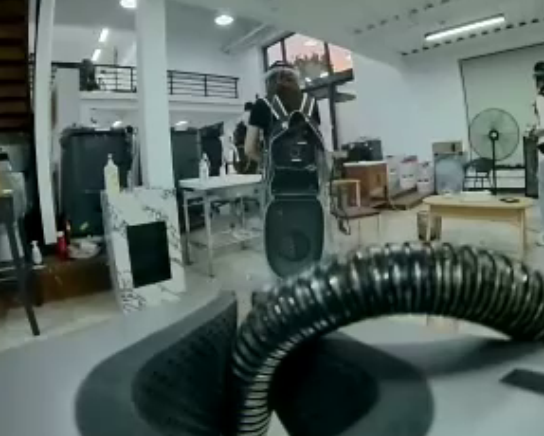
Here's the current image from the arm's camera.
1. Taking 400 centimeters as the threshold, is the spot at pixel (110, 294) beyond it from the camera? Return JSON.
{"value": false}
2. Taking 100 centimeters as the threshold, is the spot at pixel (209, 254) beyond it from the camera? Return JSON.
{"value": true}
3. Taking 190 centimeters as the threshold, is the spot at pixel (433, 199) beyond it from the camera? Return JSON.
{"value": true}
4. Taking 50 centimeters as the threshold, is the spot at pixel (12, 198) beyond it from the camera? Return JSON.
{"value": true}
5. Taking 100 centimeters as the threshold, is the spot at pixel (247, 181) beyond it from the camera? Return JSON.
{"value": true}
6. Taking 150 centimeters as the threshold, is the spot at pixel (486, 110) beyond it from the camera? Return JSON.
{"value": true}
